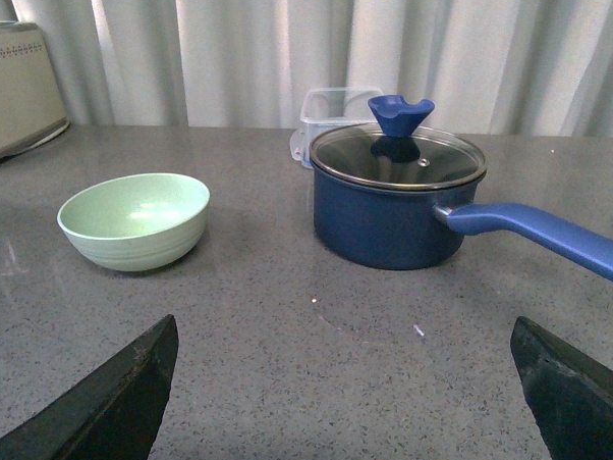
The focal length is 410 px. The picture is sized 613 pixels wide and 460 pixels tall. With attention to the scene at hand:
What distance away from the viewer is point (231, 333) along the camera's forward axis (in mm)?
311

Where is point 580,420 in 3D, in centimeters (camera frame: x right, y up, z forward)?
(5.3, -3.7, 7.8)

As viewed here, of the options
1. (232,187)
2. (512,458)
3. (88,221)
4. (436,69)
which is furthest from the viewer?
(436,69)

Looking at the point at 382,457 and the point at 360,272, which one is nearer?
the point at 382,457

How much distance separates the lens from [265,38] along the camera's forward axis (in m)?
0.712

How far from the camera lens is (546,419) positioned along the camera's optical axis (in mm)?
87

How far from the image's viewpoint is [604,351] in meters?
0.298

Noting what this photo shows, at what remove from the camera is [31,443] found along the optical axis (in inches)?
2.36

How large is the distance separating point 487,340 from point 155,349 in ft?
0.935

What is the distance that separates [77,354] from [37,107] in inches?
22.98

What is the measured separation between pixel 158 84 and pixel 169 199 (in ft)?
1.380

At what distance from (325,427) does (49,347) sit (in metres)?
0.213

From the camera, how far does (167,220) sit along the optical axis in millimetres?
438

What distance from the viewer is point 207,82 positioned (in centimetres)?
74.2

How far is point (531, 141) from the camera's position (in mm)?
712

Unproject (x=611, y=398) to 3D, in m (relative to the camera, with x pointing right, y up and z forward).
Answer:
(0.054, -0.030, 0.071)

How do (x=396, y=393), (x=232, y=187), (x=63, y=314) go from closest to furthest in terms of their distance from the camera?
(x=396, y=393) → (x=63, y=314) → (x=232, y=187)

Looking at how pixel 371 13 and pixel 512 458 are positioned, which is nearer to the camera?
pixel 512 458

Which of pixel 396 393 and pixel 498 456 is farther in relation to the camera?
pixel 396 393

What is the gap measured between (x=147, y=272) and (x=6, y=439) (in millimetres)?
332

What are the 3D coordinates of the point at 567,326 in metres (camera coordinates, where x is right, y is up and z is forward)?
(0.207, -0.077, 0.319)

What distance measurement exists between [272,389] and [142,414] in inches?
7.83

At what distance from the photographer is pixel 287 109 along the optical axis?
0.761 metres
